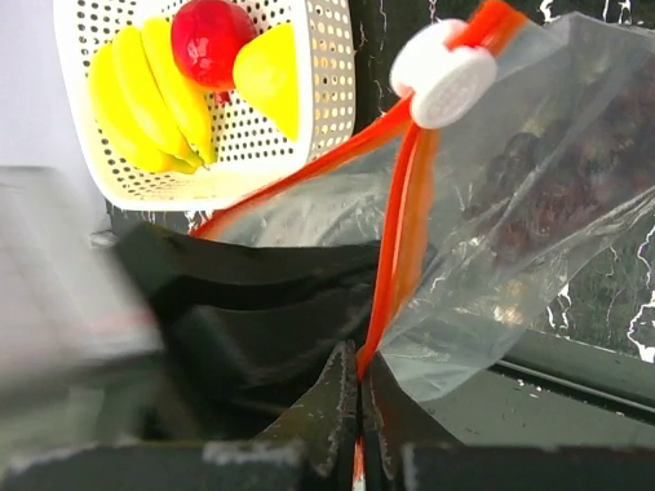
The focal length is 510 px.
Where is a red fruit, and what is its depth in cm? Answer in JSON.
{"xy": [212, 27], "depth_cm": 41.0}
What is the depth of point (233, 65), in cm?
42.4
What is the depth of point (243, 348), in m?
0.120
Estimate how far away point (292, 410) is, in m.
0.095
